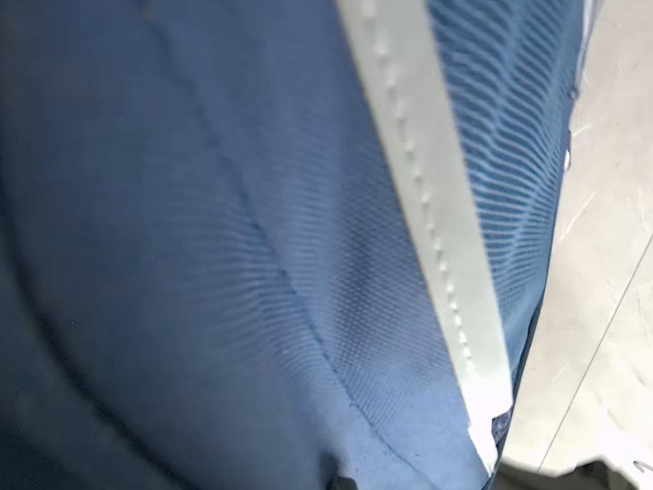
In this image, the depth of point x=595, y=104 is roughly 692 millimeters.
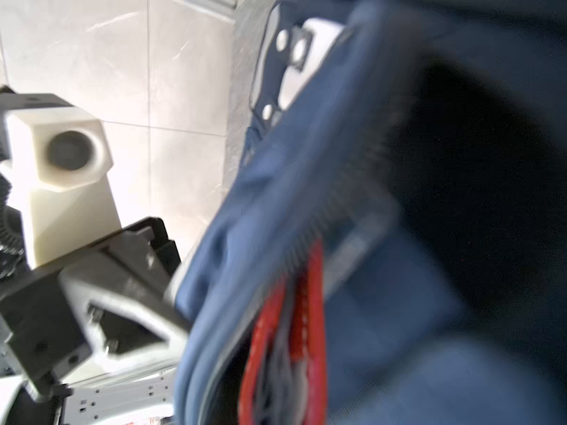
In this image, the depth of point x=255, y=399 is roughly 60 millimeters.
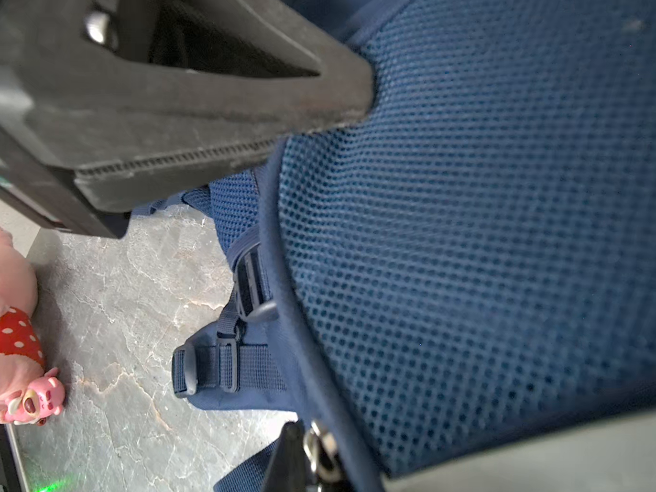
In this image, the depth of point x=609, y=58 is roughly 68 millimeters.
